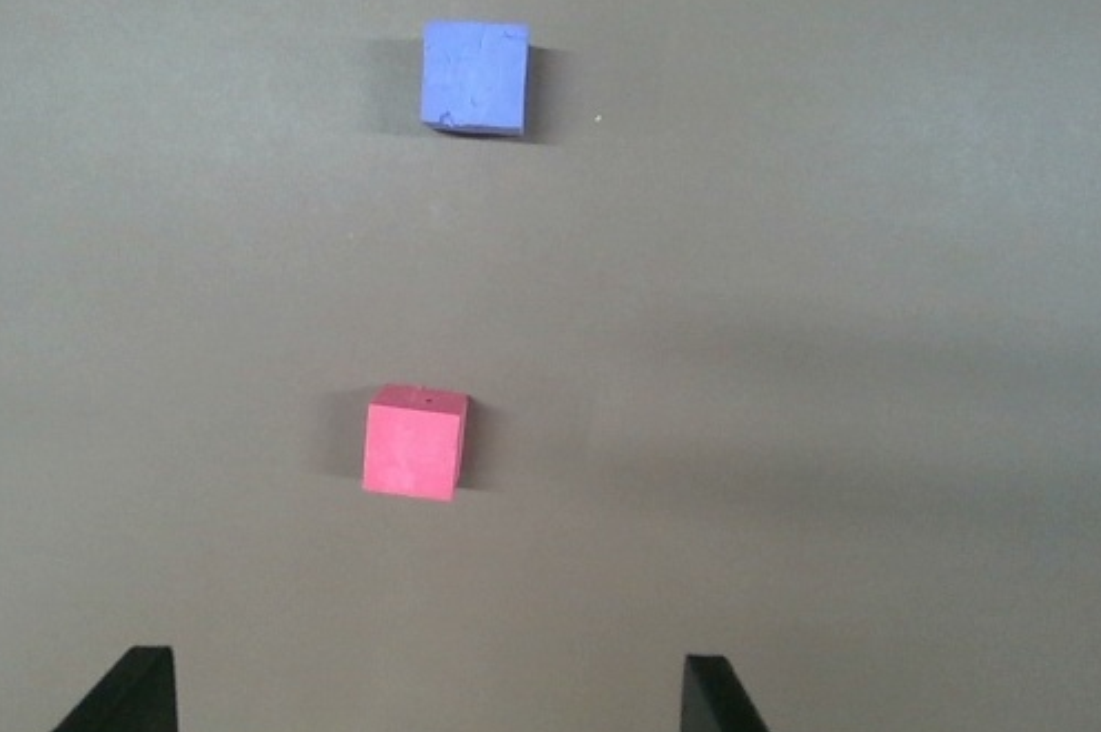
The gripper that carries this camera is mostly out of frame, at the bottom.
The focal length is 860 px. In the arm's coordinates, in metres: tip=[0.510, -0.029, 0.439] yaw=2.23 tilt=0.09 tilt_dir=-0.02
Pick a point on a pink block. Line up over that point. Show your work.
Pink block: pixel (416, 424)
Where the gripper would land: (506, 365)
Offset right in the image: about -0.057 m
Offset up in the image: about -0.029 m
Image right, in the arm's axes = (cos(yaw), sin(yaw)) = (cos(2.23), sin(2.23)) = (-0.612, 0.790)
Image up, in the arm's axes = (-sin(yaw), cos(yaw)) = (-0.790, -0.612)
Move = offset right * image right + offset up * image up = -0.057 * (-0.612, 0.790) + (-0.029) * (-0.790, -0.612) = (0.058, -0.027) m
Target = tip + move = (0.510, -0.029) + (0.058, -0.027) = (0.568, -0.056) m
Distance to move = sqrt(0.058^2 + (-0.027)^2) = 0.064 m
Lined up before moving (within 0.02 m)? 0.064 >= 0.02, so no
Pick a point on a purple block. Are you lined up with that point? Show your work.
Purple block: pixel (473, 63)
Where the gripper would land: (506, 365)
Offset right in the image: about -0.013 m
Offset up in the image: about 0.190 m
Image right, in the arm's axes = (cos(yaw), sin(yaw)) = (cos(2.23), sin(2.23)) = (-0.612, 0.790)
Image up, in the arm's axes = (-sin(yaw), cos(yaw)) = (-0.790, -0.612)
Move = offset right * image right + offset up * image up = -0.013 * (-0.612, 0.790) + 0.190 * (-0.790, -0.612) = (-0.142, -0.127) m
Target = tip + move = (0.510, -0.029) + (-0.142, -0.127) = (0.368, -0.156) m
Distance to move = sqrt((-0.142)^2 + (-0.127)^2) = 0.191 m
Lined up (within 0.02 m)? 0.191 >= 0.02, so no
